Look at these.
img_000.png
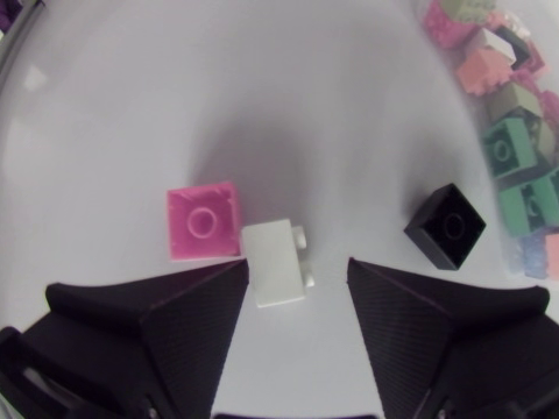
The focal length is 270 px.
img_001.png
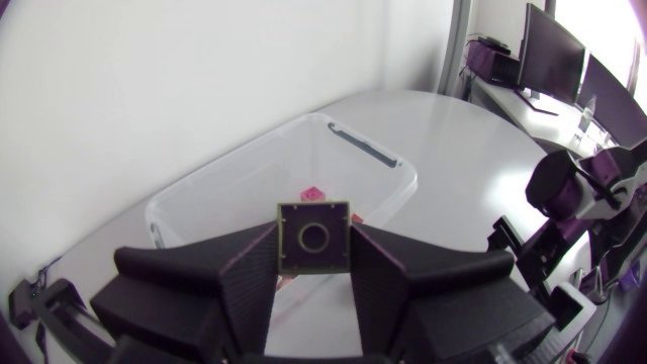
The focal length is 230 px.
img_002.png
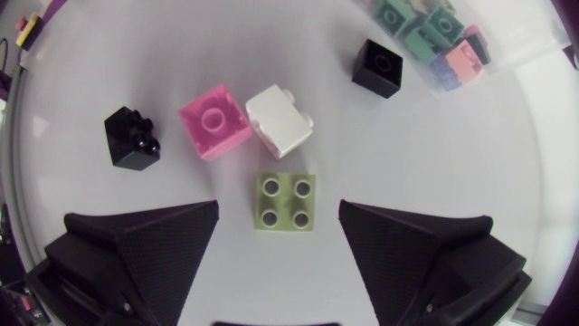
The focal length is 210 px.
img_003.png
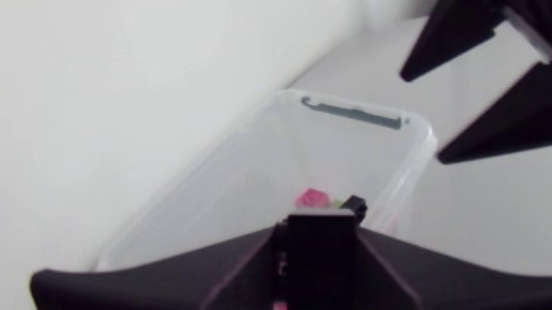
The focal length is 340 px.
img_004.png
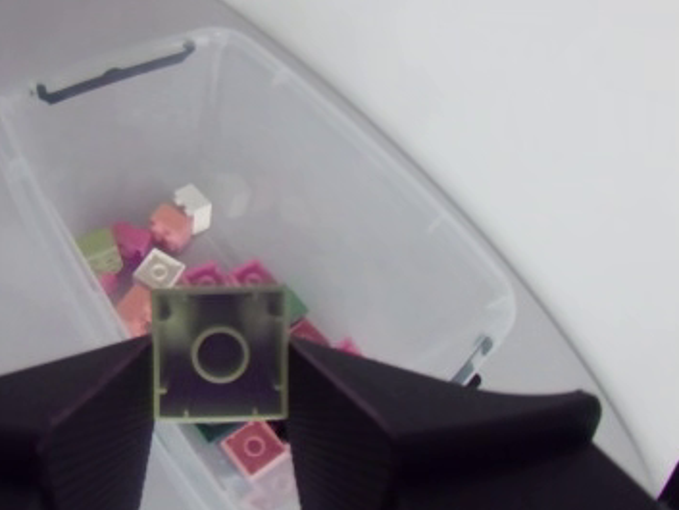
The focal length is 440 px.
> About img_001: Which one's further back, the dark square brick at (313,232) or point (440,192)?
I'd go with point (440,192).
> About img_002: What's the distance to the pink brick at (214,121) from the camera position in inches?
4.3 inches or so.
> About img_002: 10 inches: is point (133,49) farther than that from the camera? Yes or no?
No
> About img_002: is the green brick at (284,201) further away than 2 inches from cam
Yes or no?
Yes
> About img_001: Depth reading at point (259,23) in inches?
The camera is 17.5 inches from point (259,23).
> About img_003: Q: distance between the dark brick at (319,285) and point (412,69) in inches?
About 6.9 inches, straight-line.
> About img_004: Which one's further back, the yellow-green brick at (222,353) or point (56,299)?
Point (56,299) is farther.
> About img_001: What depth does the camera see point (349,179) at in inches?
13.9 inches, roughly.
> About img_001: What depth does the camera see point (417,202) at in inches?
Approximately 16.7 inches.
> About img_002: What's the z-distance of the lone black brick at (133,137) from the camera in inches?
Depth: 3.6 inches.
